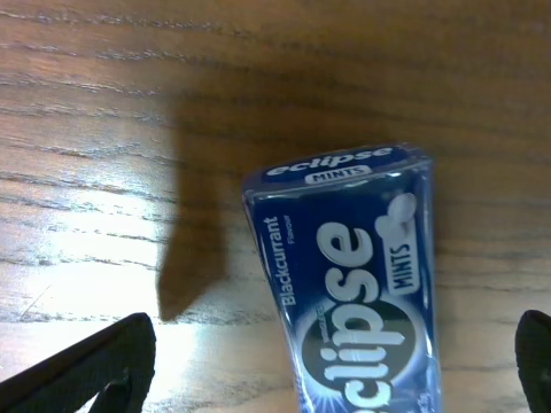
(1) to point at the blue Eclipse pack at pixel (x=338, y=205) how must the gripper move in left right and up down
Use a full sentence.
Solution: The alignment correction needed for the blue Eclipse pack in the gripper's own frame is 0.1 in to the right and 1.6 in up.
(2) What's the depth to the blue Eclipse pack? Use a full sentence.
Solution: Looking through the camera, the blue Eclipse pack is about 2.9 in away.
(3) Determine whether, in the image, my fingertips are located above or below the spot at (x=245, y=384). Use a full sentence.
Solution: The fingertips appear above the spot at (x=245, y=384) in the image.
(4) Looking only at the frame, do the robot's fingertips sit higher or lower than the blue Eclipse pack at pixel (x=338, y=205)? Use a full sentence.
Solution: The robot's fingertips are lower in the frame.
